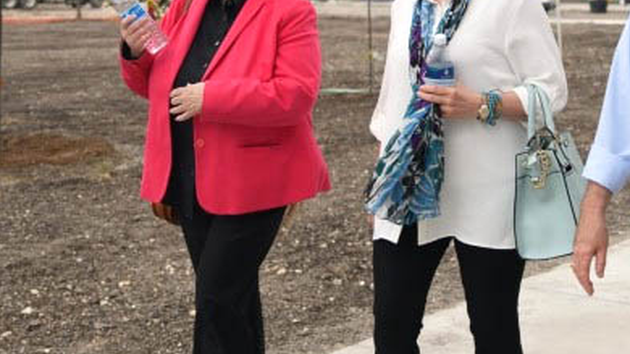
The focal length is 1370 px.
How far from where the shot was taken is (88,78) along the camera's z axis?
2122cm

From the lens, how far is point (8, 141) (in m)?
13.0

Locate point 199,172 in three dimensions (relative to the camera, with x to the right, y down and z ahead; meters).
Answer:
(-0.35, -0.01, 4.21)

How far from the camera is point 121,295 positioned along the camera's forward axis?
23.6ft

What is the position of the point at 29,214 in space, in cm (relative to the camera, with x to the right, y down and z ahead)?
(-197, 26, 945)

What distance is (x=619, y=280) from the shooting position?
718 cm

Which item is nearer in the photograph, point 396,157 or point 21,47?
point 396,157

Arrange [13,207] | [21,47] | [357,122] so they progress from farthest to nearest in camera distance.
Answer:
[21,47] → [357,122] → [13,207]

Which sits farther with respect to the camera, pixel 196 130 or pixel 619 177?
pixel 196 130

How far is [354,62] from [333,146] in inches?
451

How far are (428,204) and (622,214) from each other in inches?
238

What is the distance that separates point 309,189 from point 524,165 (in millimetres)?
787

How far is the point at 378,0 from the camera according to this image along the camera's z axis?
2814 inches

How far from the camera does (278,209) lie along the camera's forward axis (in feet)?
14.2

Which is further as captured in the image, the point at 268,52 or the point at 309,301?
the point at 309,301

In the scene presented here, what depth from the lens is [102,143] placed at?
12.9 meters

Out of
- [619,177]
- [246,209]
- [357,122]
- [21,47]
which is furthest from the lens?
[21,47]

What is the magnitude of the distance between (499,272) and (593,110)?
12.8 m

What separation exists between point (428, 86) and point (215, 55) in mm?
763

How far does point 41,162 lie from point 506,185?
328 inches

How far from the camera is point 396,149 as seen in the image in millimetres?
3880

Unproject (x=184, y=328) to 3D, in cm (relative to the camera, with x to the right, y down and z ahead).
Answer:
(-62, 72, 654)

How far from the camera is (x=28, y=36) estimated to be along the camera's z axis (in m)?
35.8
